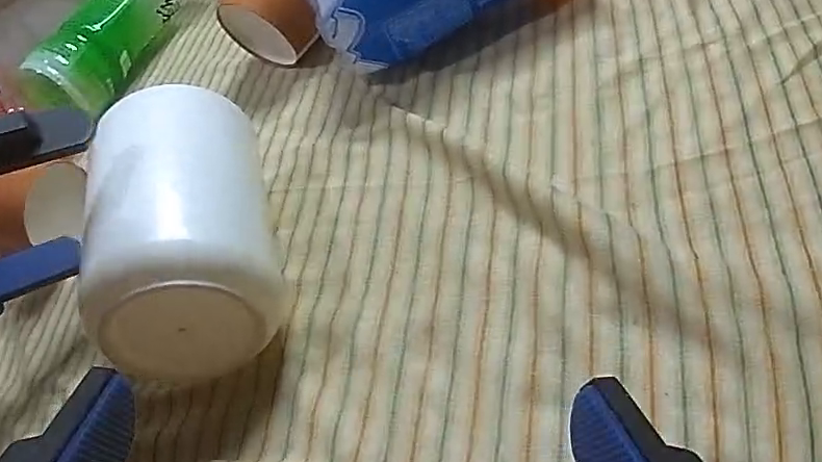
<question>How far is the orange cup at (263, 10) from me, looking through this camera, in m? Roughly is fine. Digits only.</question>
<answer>0.31</answer>
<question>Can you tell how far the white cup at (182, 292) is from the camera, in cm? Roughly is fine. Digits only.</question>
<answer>19</answer>
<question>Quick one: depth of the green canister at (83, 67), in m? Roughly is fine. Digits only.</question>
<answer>0.38</answer>
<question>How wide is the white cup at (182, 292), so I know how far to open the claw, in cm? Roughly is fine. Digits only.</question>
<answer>6</answer>
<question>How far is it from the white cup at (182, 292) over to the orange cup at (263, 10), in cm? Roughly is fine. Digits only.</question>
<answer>18</answer>
